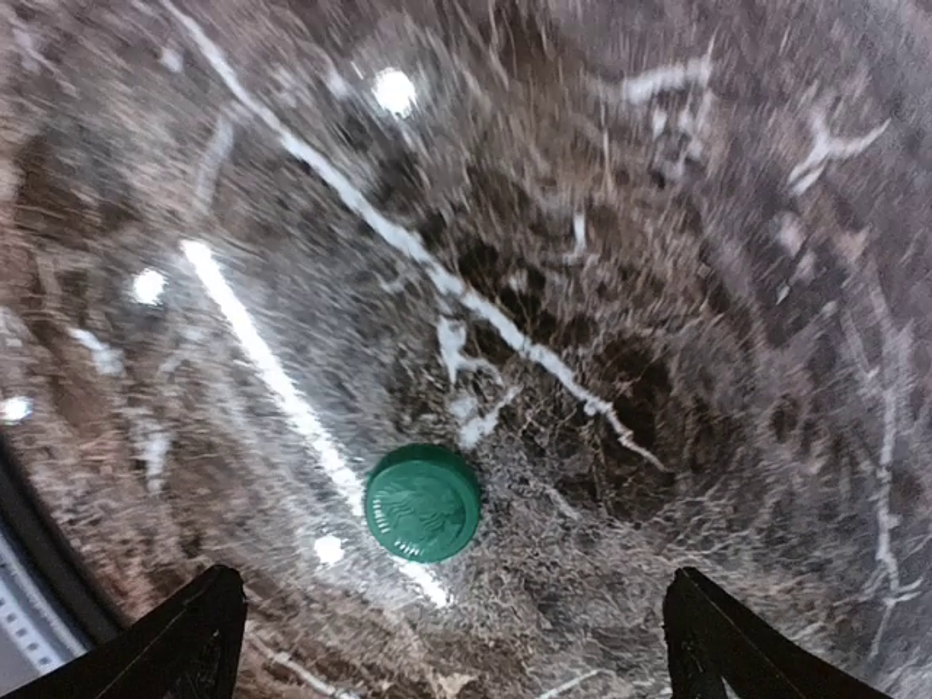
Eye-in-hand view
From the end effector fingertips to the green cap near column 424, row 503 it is 64 millimetres.
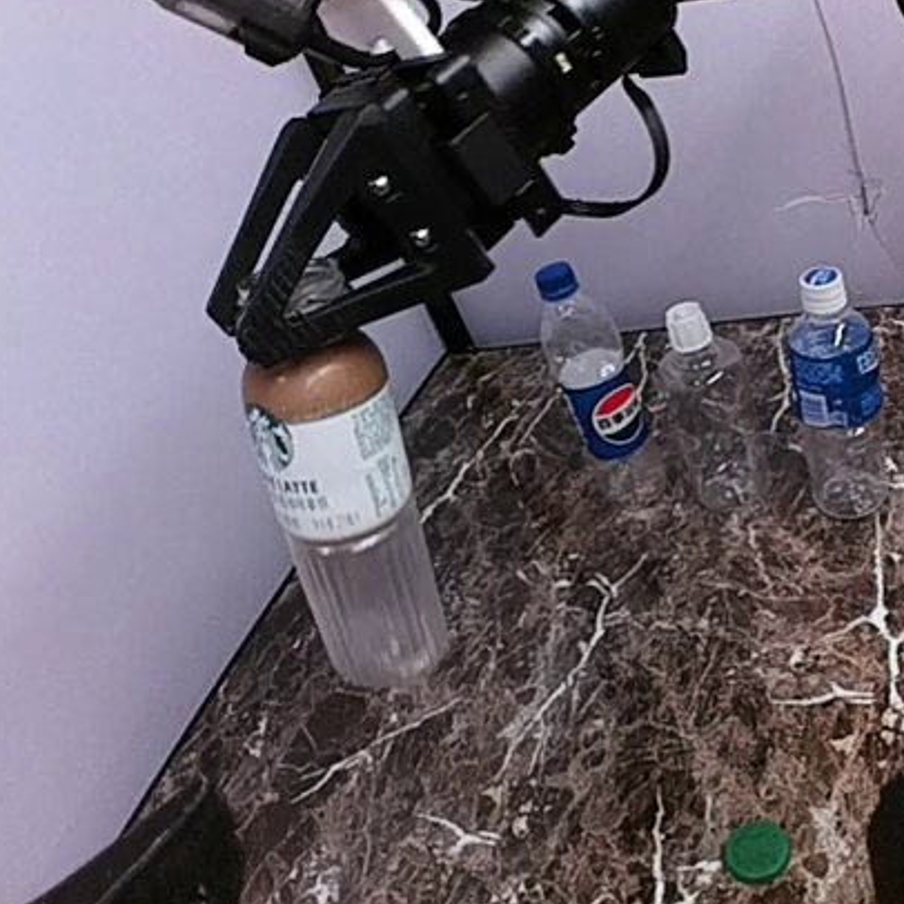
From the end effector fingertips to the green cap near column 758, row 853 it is 382 millimetres.
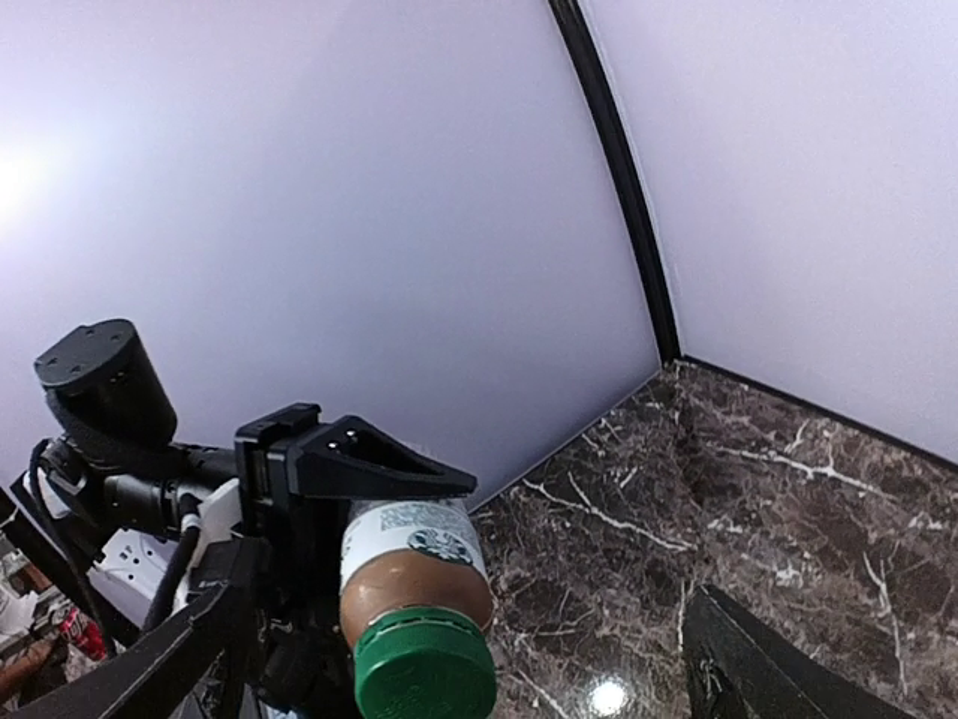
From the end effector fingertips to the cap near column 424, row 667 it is 40 millimetres.
